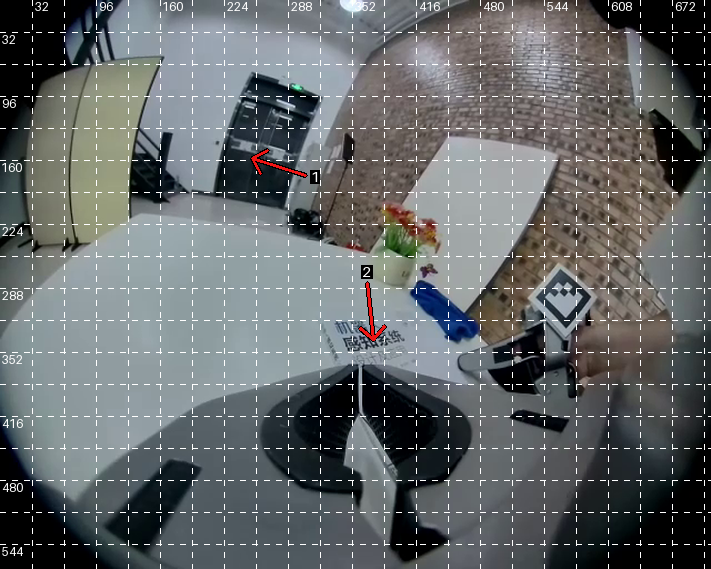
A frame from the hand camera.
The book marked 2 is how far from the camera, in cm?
22
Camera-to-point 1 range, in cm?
327
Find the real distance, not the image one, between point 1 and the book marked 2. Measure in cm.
522
